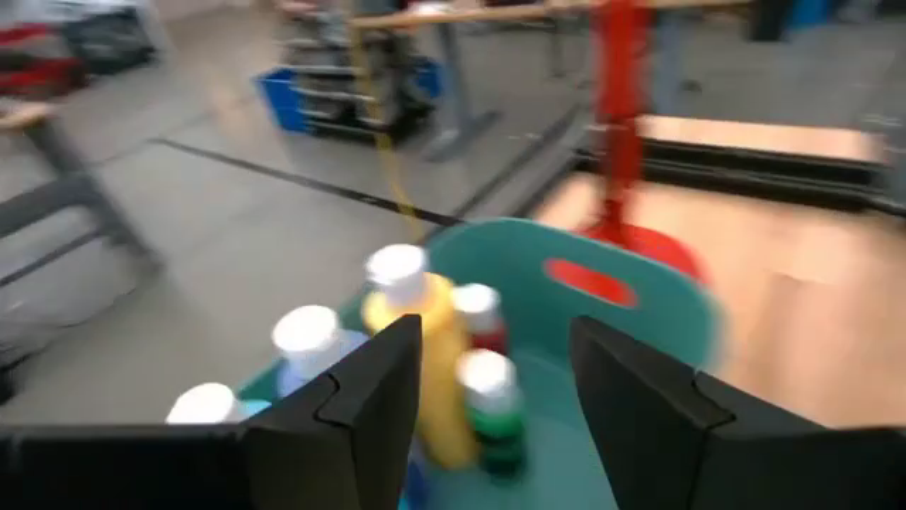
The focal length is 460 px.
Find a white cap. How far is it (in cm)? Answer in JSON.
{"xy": [398, 262], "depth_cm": 23.6}
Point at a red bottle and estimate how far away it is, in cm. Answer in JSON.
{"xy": [476, 298], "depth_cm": 29.0}
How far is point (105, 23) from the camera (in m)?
4.899
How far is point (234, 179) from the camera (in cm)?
300.5
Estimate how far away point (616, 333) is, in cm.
9.1
